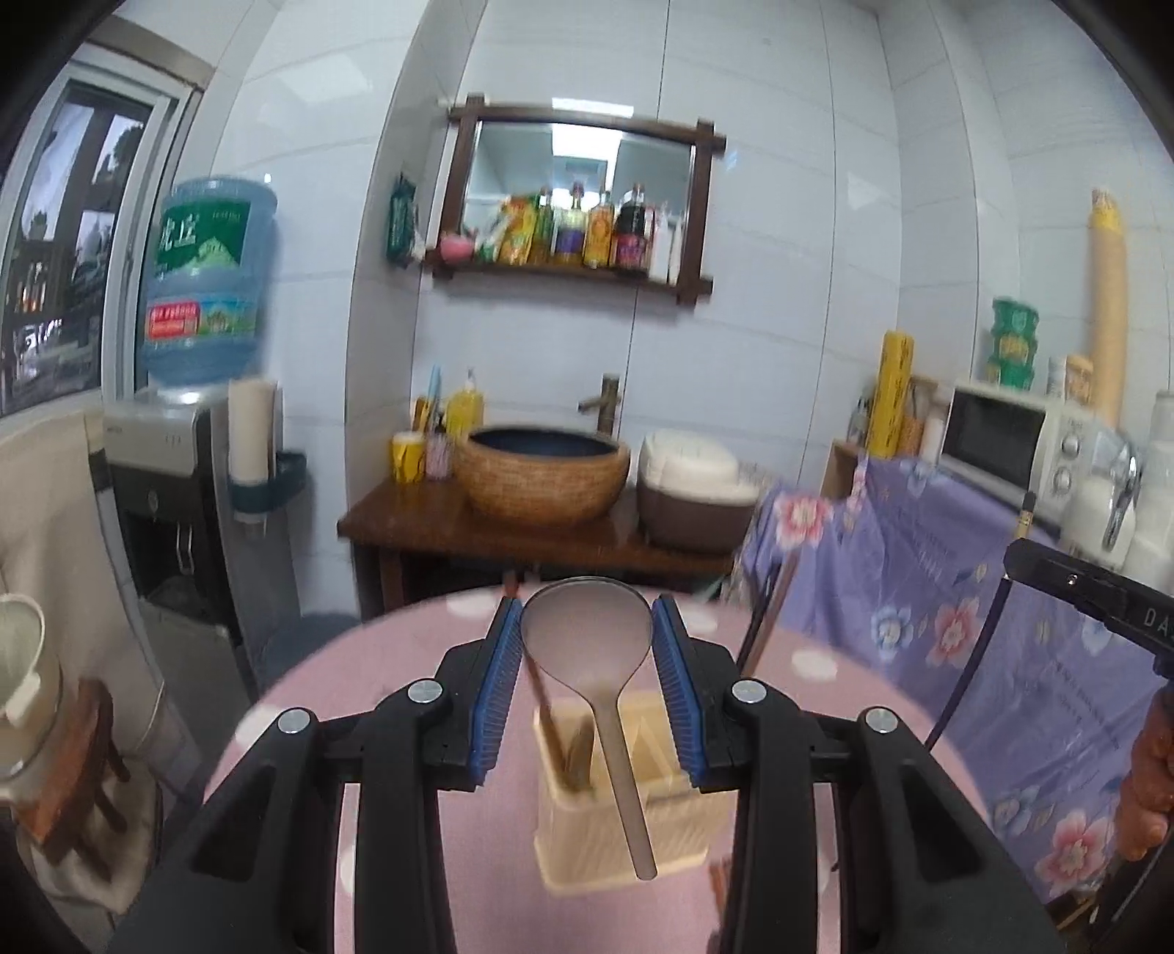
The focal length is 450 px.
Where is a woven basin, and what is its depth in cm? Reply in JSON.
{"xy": [547, 470], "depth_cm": 81.3}
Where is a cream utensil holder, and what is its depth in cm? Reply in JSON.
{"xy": [572, 844], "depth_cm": 20.0}
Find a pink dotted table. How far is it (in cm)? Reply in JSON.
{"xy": [382, 661], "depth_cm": 45.3}
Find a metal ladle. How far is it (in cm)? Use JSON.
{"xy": [588, 635], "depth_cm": 11.2}
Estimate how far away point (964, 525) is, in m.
0.714
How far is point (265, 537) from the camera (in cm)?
75.1
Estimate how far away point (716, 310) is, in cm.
114.6
